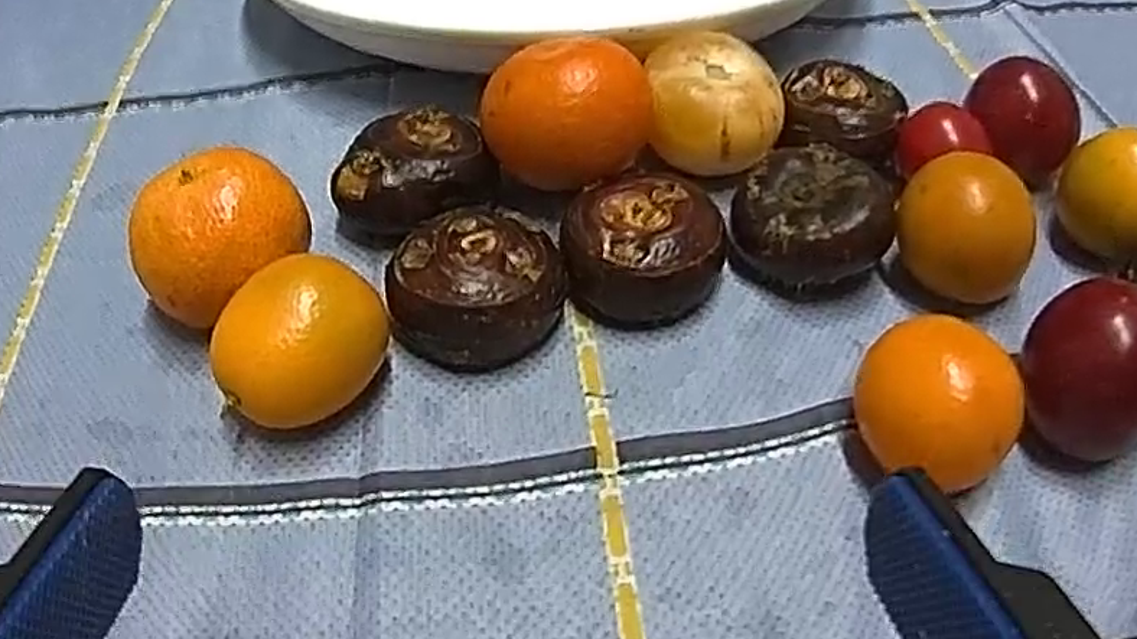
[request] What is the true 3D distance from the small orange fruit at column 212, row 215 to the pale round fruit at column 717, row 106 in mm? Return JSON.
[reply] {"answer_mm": 131}
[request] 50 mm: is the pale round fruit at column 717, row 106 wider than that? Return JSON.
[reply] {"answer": false}
